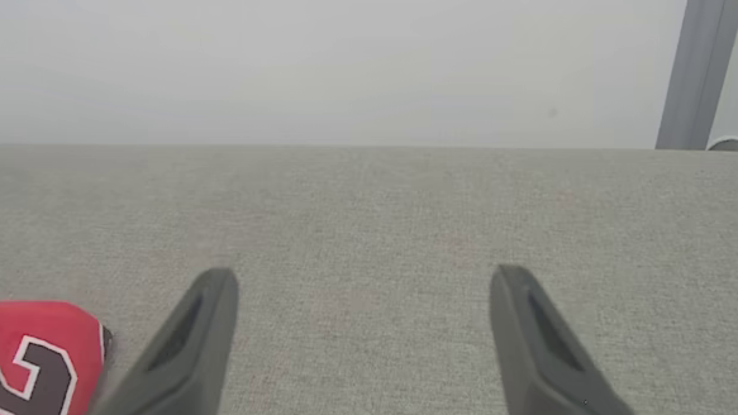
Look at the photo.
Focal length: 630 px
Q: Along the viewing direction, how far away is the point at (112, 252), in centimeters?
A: 35.5 cm
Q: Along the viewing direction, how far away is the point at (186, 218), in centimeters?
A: 38.3 cm
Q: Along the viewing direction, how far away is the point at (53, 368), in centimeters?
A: 25.2 cm
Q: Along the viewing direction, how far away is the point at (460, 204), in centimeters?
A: 39.1 cm
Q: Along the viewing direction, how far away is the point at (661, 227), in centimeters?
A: 36.7 cm
